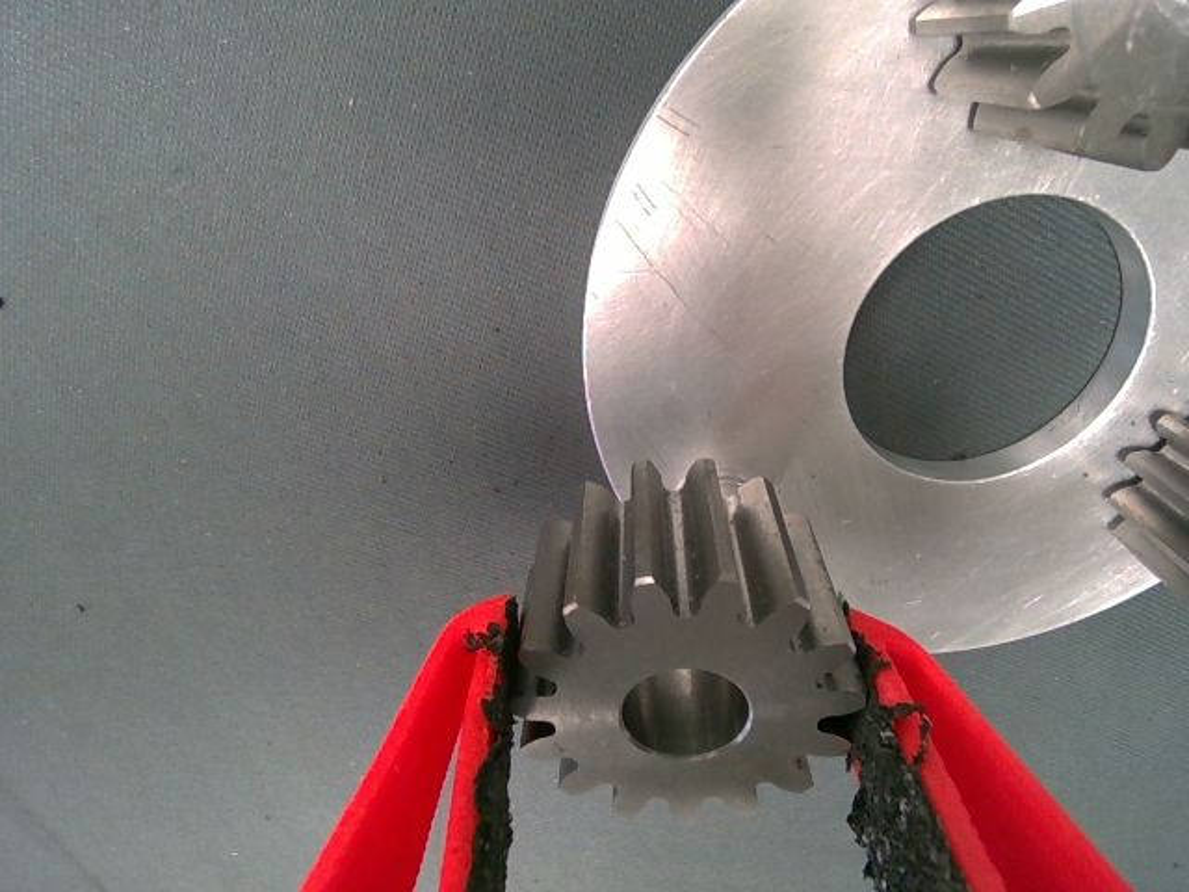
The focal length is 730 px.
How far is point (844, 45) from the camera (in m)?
0.100
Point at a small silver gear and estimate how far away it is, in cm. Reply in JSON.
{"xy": [688, 649], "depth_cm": 8.0}
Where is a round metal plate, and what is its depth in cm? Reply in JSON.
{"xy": [799, 153], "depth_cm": 10.8}
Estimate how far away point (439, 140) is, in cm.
11.1
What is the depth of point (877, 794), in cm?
7.7
